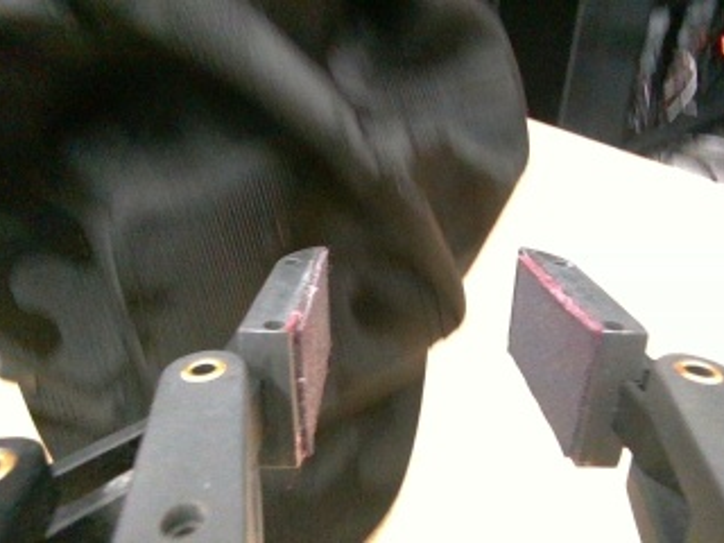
**How far away from the viewer does pixel column 471, row 467 sit?**
Roughly 26.1 cm

**From where this photo was taken, how far away is pixel column 612, row 159?**
Roughly 47.8 cm

**At what distance from the camera does pixel column 587, row 177 appear?**
Roughly 45.9 cm

**Tell me: pixel column 503, row 315 or pixel column 265, row 385, which is nearer the camera?**
Pixel column 265, row 385

**Report the point-to-point distance between pixel column 503, row 315 and pixel column 587, row 177.**
Roughly 20.3 cm

**farther from camera: pixel column 621, row 157 or pixel column 639, row 451?**
Pixel column 621, row 157

